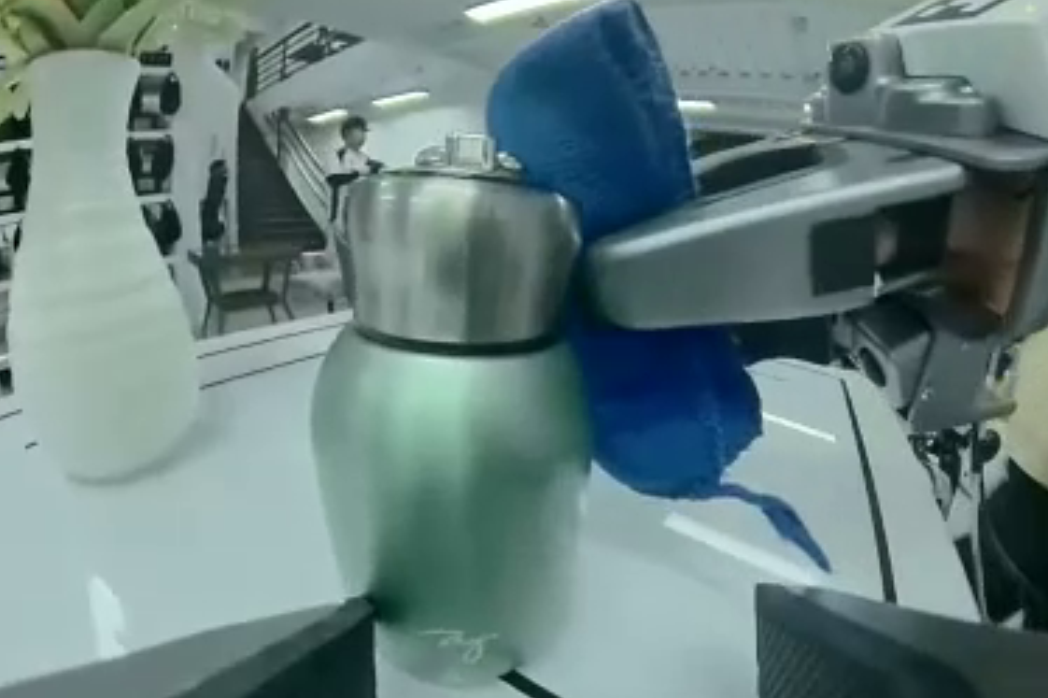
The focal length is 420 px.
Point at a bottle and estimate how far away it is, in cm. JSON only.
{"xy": [452, 433], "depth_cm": 7.7}
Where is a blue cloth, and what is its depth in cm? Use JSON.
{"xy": [581, 105], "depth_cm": 10.7}
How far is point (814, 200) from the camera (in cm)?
10.1
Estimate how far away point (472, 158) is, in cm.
7.5
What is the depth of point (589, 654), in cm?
12.5
